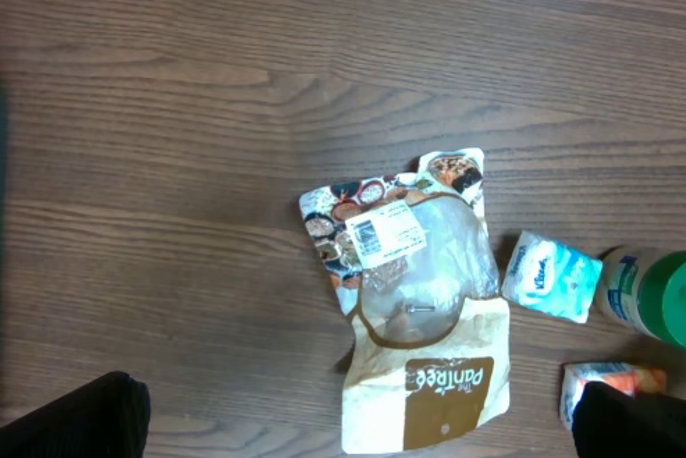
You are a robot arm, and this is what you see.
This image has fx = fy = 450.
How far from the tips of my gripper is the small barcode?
22 centimetres
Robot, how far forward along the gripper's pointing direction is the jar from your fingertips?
18 centimetres
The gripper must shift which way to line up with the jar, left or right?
right
